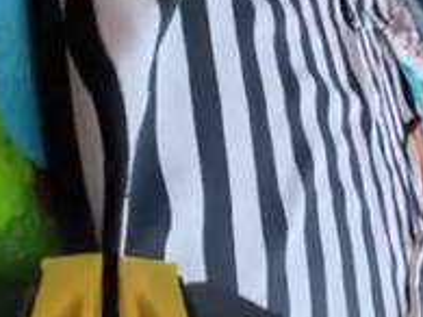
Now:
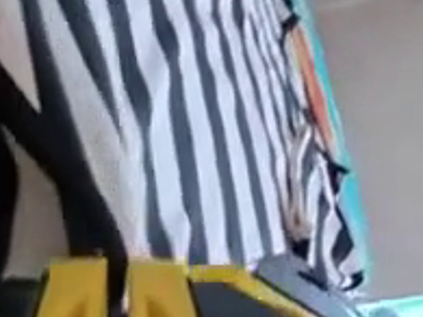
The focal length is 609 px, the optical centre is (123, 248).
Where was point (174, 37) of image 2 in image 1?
[310, 158]
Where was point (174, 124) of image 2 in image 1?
[308, 246]
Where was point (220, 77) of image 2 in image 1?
[349, 191]
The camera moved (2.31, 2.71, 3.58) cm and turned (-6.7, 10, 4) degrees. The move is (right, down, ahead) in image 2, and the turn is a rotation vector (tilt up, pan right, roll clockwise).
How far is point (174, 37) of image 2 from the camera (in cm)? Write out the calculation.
Match in image 1: (310, 158)
Lens distortion: too large to triangulate
Depth by eye ≈ 50.2 cm
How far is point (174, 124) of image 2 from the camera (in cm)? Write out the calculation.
Match in image 1: (308, 246)
Lens distortion: too large to triangulate
Depth by eye ≈ 46.1 cm
